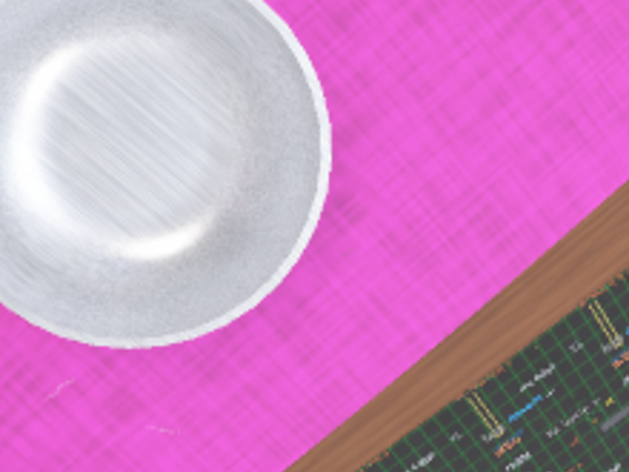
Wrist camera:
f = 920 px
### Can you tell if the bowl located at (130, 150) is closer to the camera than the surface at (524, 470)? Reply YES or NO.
YES.

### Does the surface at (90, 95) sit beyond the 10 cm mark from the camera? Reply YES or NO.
YES.

